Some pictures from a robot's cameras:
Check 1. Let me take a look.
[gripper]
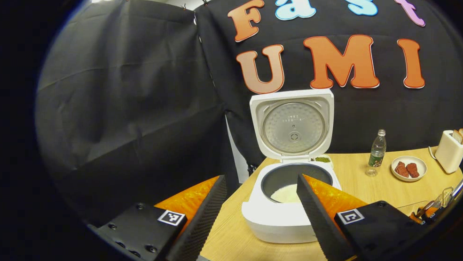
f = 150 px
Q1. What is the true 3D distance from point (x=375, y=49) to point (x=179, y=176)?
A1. 128.0 cm

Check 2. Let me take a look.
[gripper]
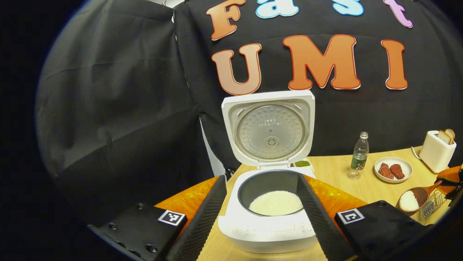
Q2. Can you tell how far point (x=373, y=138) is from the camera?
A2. 51.9 cm

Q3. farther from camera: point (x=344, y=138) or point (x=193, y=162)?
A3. Point (x=193, y=162)

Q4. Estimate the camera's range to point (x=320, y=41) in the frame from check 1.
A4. 51.5 cm

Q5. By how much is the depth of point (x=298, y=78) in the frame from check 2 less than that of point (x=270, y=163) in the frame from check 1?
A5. 16.8 cm

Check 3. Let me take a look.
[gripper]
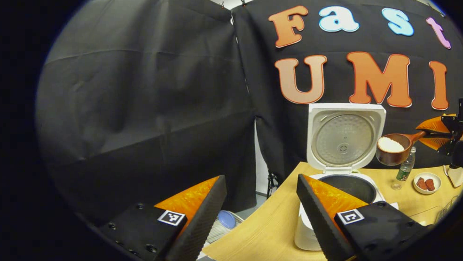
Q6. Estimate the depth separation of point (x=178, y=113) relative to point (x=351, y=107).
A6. 36.7 cm

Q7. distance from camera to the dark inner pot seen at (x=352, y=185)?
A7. 34.3 cm

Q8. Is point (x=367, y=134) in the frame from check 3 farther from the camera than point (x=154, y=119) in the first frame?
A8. No

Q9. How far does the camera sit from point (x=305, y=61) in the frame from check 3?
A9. 70.9 cm

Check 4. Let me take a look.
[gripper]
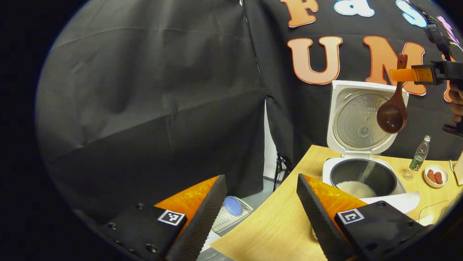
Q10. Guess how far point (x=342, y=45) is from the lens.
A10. 49.7 cm

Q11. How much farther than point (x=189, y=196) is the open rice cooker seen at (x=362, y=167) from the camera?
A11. 21.3 cm

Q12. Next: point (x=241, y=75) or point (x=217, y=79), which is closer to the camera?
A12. Point (x=217, y=79)

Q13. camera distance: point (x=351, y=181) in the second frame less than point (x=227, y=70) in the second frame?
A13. Yes

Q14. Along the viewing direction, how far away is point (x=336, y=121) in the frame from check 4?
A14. 34.6 cm

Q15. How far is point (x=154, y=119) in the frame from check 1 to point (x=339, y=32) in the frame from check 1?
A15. 105.0 cm

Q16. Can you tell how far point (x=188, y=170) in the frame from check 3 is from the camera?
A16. 70.8 cm

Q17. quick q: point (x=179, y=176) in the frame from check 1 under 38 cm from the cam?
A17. No

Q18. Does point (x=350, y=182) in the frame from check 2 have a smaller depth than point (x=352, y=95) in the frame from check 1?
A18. Yes

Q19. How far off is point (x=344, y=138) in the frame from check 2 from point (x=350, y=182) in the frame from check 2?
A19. 30.3 cm

